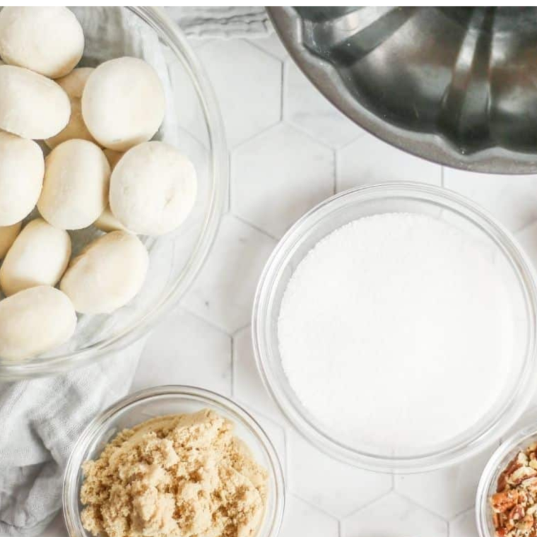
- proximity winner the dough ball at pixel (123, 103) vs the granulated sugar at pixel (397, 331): dough ball
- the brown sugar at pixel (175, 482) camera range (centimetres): 63.1
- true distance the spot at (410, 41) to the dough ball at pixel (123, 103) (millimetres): 144
